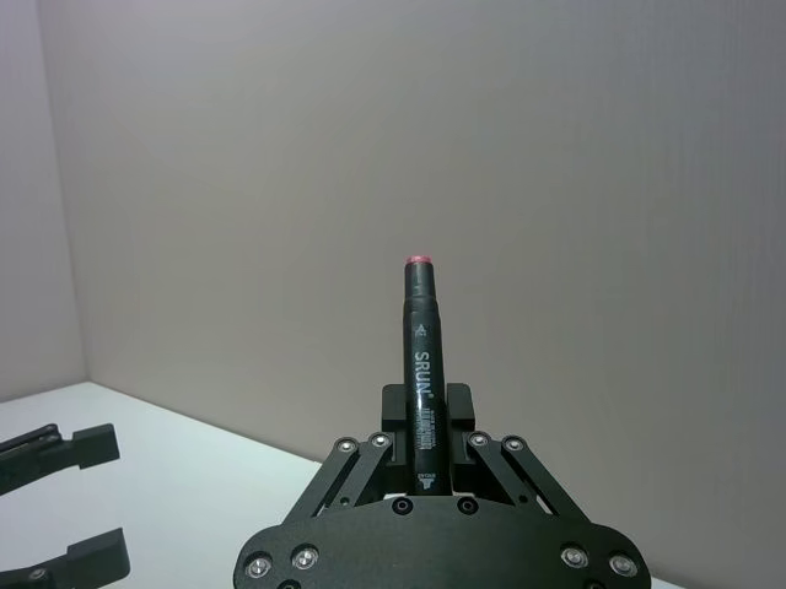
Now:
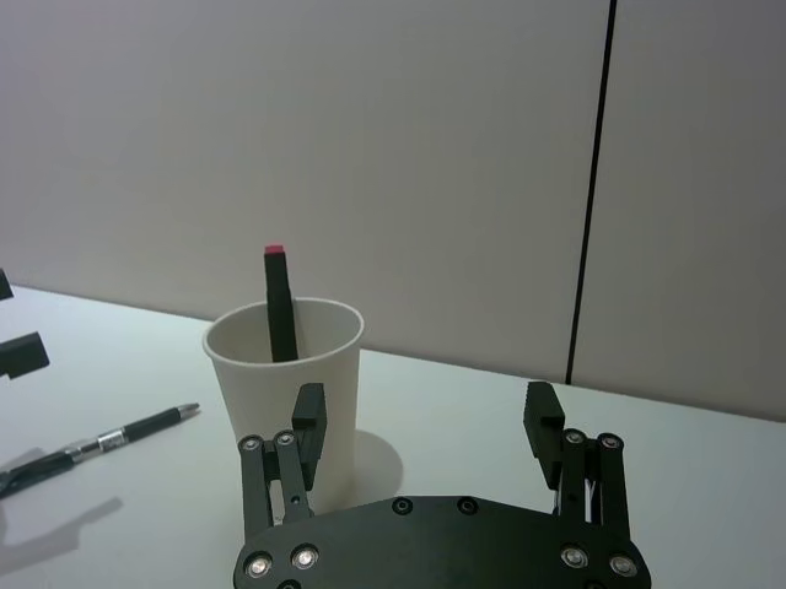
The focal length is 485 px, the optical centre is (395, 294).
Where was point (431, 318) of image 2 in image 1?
[620, 505]
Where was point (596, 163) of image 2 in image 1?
out of view
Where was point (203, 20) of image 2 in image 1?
[355, 151]
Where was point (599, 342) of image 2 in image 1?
out of view
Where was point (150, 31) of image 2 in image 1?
[303, 165]
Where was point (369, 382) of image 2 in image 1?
out of view
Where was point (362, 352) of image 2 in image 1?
hidden
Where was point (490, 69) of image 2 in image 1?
[711, 183]
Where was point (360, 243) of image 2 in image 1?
[521, 395]
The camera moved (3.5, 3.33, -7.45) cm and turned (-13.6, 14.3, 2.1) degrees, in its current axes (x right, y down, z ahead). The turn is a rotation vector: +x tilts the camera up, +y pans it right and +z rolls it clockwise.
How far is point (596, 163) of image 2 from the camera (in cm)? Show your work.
In image 1: out of view, so can't triangulate
Depth by eye ≈ 35.4 cm
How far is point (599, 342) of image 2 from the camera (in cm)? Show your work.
In image 1: out of view, so can't triangulate
Depth by eye ≈ 40.0 cm
